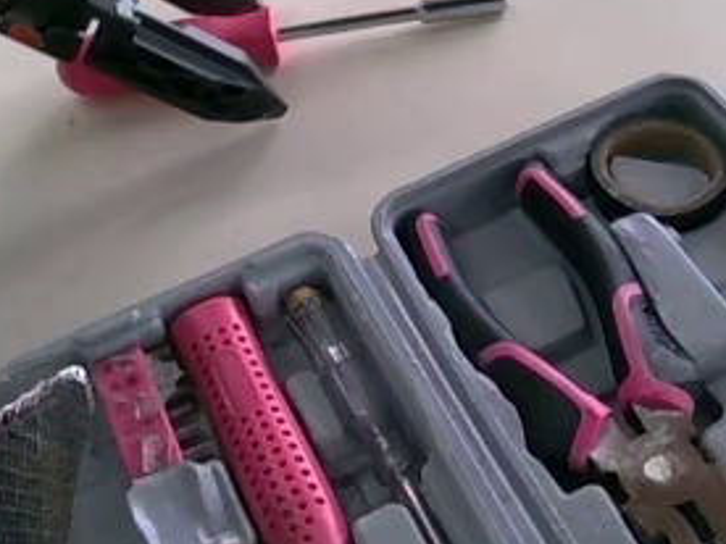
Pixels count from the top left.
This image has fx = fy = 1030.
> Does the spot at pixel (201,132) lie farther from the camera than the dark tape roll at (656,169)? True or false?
true
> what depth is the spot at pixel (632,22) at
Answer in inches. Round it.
15
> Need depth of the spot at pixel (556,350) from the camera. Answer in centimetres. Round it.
30
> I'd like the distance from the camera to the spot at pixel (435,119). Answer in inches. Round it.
15
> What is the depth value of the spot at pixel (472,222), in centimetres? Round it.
33
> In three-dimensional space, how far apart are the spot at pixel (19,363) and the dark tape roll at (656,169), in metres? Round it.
0.21
